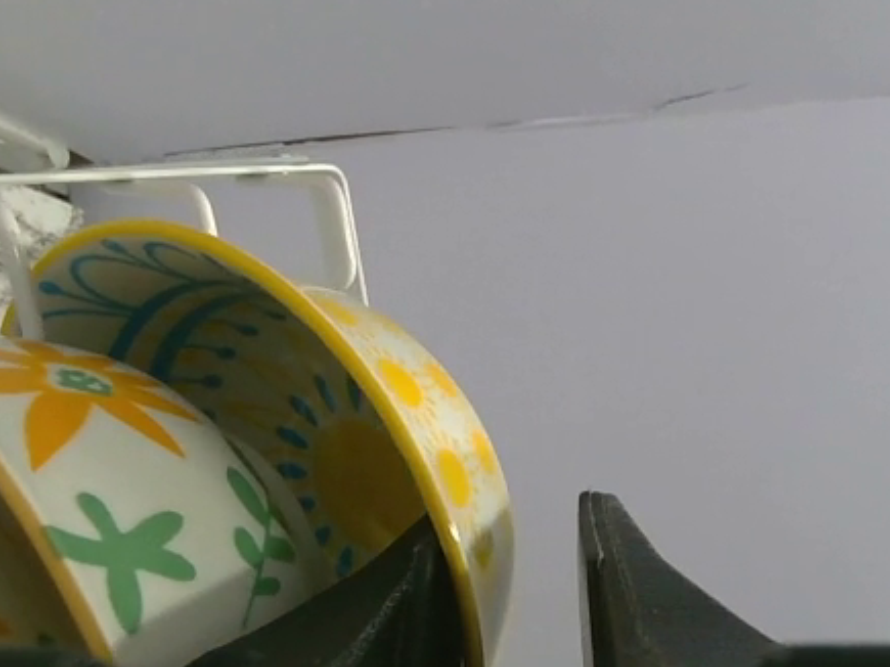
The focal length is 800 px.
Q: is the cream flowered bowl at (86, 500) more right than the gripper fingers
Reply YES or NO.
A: NO
